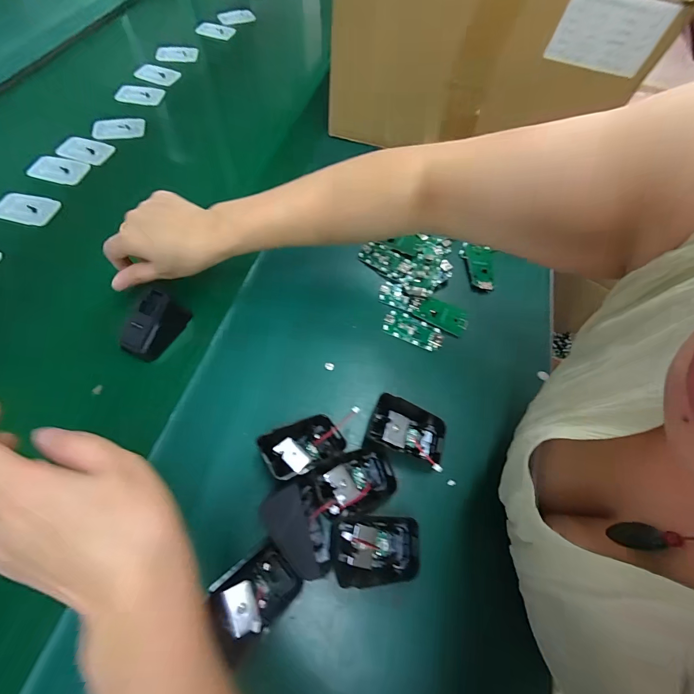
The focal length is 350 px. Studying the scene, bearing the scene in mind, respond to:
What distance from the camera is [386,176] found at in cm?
28.6

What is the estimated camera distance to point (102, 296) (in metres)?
0.47

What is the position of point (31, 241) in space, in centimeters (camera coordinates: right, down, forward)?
(-38.6, -12.9, 42.8)

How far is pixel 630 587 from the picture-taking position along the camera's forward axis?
149 mm

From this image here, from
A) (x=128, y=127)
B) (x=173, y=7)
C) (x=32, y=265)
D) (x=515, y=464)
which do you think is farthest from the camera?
(x=173, y=7)

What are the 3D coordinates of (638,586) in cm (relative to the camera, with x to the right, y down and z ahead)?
(12.3, 10.1, 14.7)

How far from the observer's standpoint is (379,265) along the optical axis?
412 millimetres

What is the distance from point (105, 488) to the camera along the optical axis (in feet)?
0.52

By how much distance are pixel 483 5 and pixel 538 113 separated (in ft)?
0.47

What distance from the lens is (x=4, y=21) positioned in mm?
859

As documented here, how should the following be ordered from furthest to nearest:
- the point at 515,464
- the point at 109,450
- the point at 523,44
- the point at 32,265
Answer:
1. the point at 32,265
2. the point at 523,44
3. the point at 515,464
4. the point at 109,450

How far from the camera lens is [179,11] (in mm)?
816

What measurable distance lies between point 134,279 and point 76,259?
19.4cm

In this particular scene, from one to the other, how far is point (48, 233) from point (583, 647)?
2.049ft

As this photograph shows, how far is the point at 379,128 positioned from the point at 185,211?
32.9cm

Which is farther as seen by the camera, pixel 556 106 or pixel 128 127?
pixel 128 127

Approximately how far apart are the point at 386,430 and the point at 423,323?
133 mm

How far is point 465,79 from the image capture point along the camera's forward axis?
1.407ft

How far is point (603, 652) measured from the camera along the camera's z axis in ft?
0.52

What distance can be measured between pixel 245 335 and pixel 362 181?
18.5 cm

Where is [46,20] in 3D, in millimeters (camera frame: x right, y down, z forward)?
(-748, -813, 872)

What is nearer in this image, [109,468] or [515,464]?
[109,468]

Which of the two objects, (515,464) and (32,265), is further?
(32,265)
